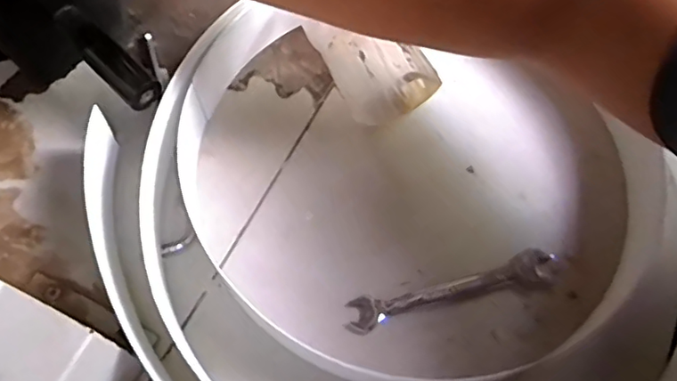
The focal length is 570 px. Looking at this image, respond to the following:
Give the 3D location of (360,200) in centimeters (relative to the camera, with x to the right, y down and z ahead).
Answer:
(1.5, 0.7, 38.7)

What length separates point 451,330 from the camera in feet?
1.130

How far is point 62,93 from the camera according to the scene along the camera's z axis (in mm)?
417

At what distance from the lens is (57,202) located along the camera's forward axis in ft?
1.235

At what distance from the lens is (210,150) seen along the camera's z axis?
39.8 cm

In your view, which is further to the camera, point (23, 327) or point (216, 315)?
point (216, 315)

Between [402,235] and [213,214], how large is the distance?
4.96 inches

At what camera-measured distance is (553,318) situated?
13.74 inches

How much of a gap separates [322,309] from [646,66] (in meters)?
0.220

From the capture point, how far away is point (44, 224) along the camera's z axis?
1.214 ft

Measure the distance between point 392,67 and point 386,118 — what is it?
0.177 feet

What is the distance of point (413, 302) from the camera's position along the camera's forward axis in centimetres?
35.0

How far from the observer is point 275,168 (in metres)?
0.392

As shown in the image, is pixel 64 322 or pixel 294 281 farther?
pixel 294 281

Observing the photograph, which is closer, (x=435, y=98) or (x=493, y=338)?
(x=493, y=338)

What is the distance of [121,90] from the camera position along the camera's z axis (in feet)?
1.195

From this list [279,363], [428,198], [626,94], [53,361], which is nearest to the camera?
[53,361]

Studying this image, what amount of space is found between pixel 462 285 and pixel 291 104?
17.7 centimetres

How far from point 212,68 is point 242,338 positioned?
18.1 centimetres

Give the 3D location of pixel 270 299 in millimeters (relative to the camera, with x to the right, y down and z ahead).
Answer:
(-42, 68, 351)

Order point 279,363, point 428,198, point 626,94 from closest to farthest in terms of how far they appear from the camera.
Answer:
point 626,94 → point 279,363 → point 428,198

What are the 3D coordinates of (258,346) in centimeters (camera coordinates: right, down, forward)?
(-4.9, 9.5, 34.5)

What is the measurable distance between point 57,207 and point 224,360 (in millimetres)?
153
